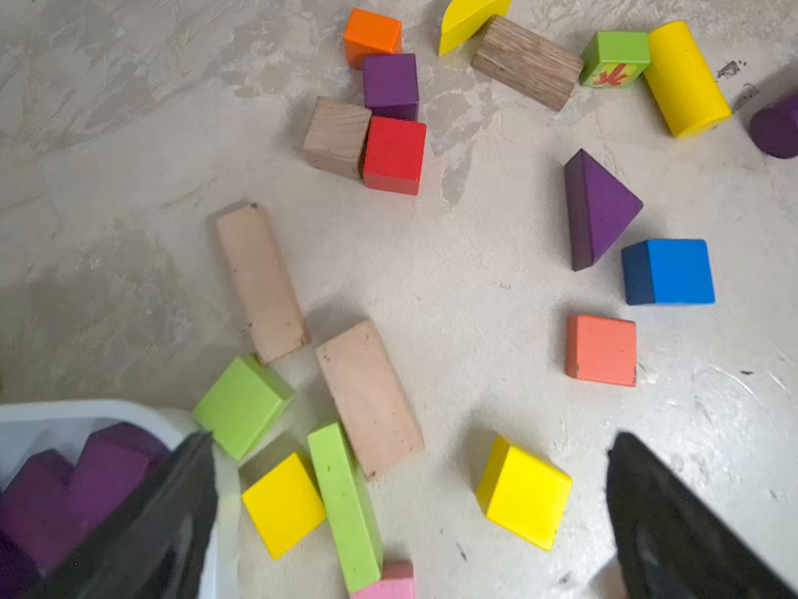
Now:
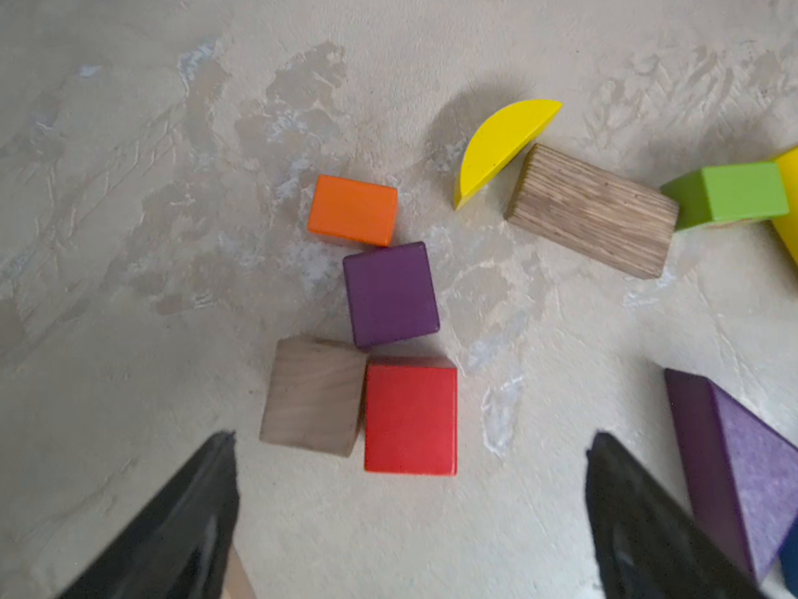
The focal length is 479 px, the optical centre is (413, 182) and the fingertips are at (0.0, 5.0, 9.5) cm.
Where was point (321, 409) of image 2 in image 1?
[340, 135]
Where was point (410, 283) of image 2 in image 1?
[403, 76]
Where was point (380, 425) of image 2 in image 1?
[375, 151]
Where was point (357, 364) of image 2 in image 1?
[365, 114]
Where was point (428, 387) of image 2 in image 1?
[407, 133]
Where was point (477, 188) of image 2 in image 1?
[455, 44]
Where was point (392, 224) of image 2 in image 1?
[395, 41]
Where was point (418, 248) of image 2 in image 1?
[410, 57]
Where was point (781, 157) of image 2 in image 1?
[651, 31]
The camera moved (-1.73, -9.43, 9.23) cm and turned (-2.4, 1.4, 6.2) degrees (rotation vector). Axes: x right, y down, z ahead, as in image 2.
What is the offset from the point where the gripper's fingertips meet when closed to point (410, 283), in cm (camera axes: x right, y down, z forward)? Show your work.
Match in image 1: (403, 76)
Lens distortion: small
Without the rotation = (403, 76) rotated by (2.4, -1.4, -6.2) degrees = (379, 57)
Disparity in y = 57 - 283 = -226 px
Pixels from centre = 57 - 182 = -125 px
Depth = (focal length · move down - pixels from centre · move ahead) / disparity = (479 · (-9.43) - (-125) · 9.23) / (-226) = (-4516.97 - (-1153.75)) / (-226) = -3363.22 / (-226) = 14.9 cm
Right of the camera ≈ -0.1 cm
Down from the camera ≈ 2.9 cm
From the fingertips = (right, down, depth) - fingertips = (-0.1, 2.9, 14.9) - (0.0, 5.0, 9.5) = (-0.1, -2.1, 5.4) cm
Between the fingers? no
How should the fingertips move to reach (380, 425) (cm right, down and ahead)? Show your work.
Match in image 1: (375, 151)
Lens distortion: small
Without the rotation = (375, 151) rotated by (2.4, -1.4, -6.2) degrees = (359, 136)
Disparity in y = 136 - 425 = -289 px
Pixels from centre = 136 - 182 = -46 px
Depth = (focal length · move down - pixels from centre · move ahead) / disparity = (479 · (-9.43) - (-46) · 9.23) / (-289) = (-4516.97 - (-424.58)) / (-289) = -4092.39 / (-289) = 14.2 cm
Right of the camera ≈ -1.0 cm
Down from the camera ≈ 6.8 cm
From the fingertips = (right, down, depth) - fingertips = (-1.0, 6.8, 14.2) - (0.0, 5.0, 9.5) = (-1.0, 1.8, 4.7) cm
Between the fingers? no
